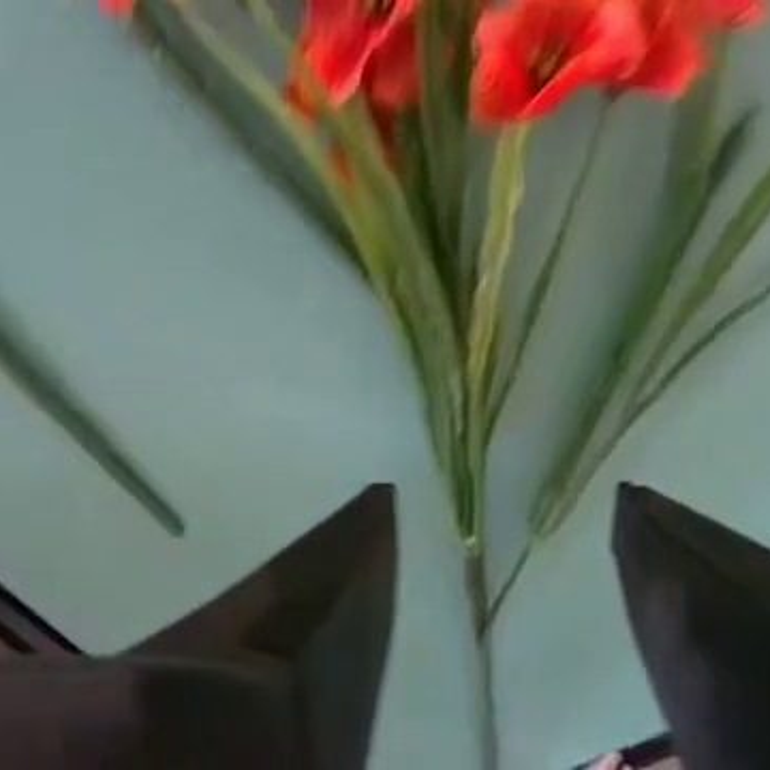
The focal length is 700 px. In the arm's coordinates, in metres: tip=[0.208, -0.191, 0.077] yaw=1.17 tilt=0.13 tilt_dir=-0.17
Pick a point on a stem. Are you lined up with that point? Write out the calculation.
Stem: at (604, 105)
Where the gripper would land: (478, 328)
Gap right in the picture ≈ 0.028 m
Gap up in the picture ≈ 0.052 m
Picture right, in the arm's axes = (cos(yaw), sin(yaw)) = (cos(1.17), sin(1.17)) = (0.390, 0.921)
Picture up, in the arm's axes = (-sin(yaw), cos(yaw)) = (-0.921, 0.390)
Move = gap right * picture right + gap up * picture up = 0.028 * (0.390, 0.921) + 0.052 * (-0.921, 0.390) = (-0.037, 0.046) m
New position = tip + move = (0.208, -0.191) + (-0.037, 0.046) = (0.171, -0.145) m
Distance to move = sqrt((-0.037)^2 + 0.046^2) = 0.059 m
Lined up (within 0.02 m)? 0.059 >= 0.02, so no
